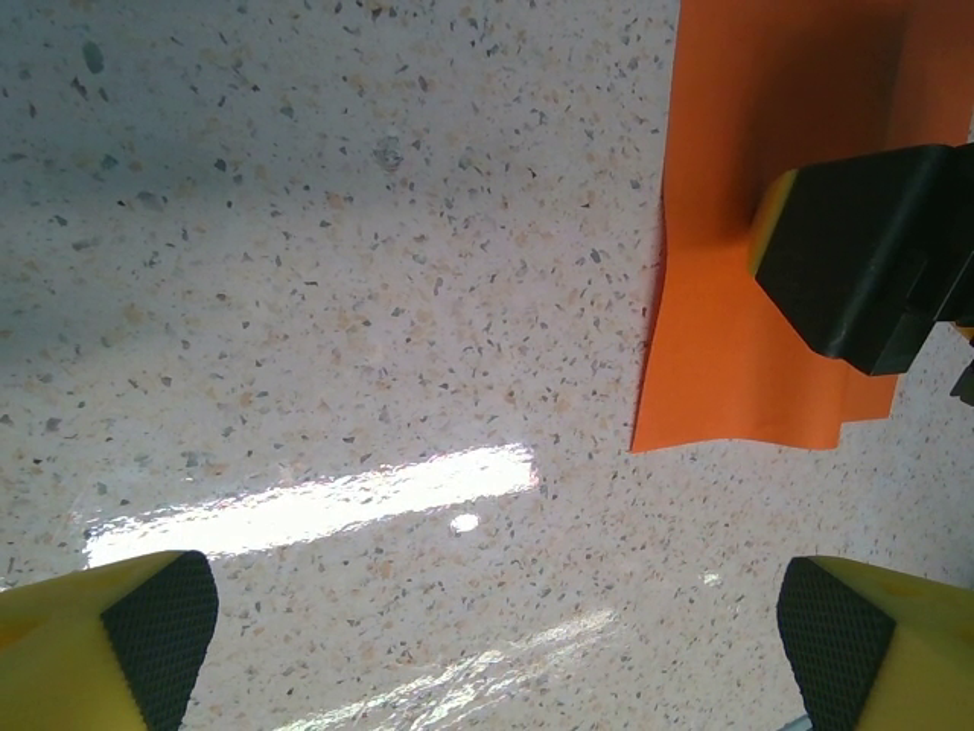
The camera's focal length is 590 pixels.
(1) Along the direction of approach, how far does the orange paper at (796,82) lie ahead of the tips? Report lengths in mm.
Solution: 169 millimetres
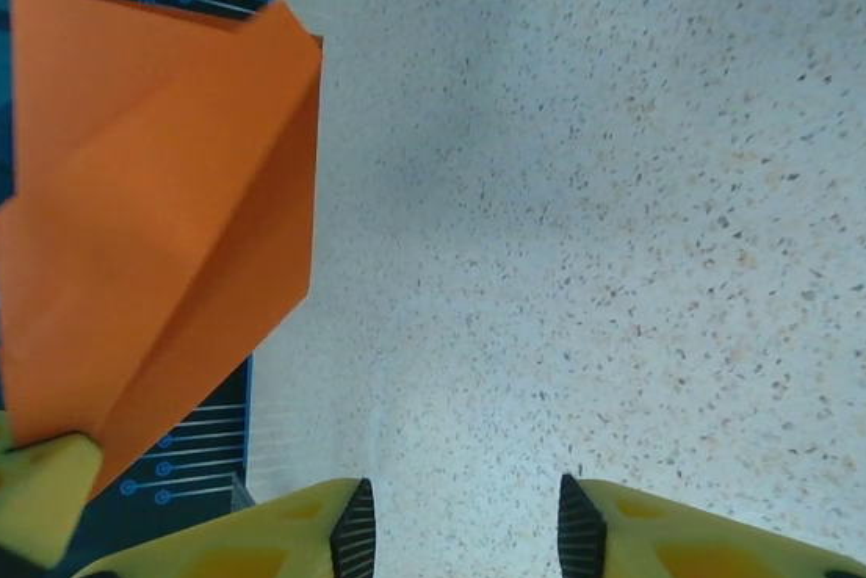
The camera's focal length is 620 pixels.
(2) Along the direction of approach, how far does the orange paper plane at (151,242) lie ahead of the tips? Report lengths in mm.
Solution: 98 millimetres
